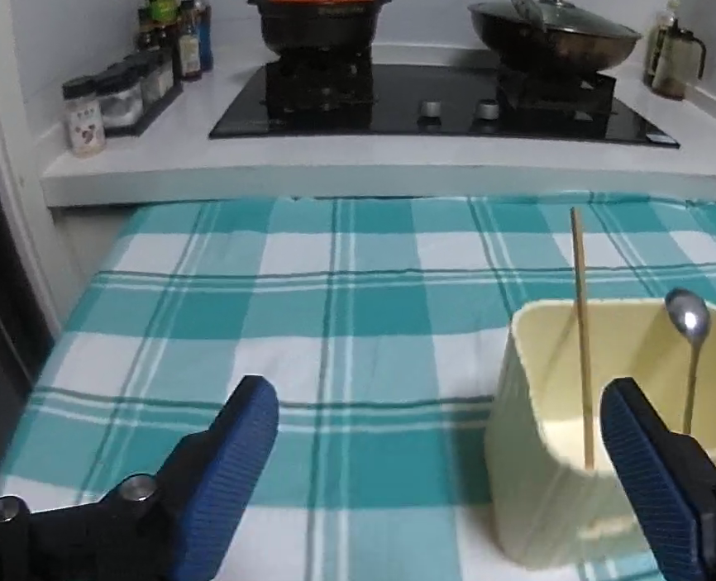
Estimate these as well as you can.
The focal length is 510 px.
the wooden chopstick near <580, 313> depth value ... 29.7 cm
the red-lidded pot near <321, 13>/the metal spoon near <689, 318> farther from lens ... The red-lidded pot
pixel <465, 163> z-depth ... 62.3 cm
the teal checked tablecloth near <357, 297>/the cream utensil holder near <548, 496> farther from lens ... The teal checked tablecloth
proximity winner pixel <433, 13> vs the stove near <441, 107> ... The stove near <441, 107>
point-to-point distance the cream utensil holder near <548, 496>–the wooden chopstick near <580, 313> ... 12.1 cm
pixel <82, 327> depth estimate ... 46.5 cm
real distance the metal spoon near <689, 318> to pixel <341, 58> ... 70.9 cm
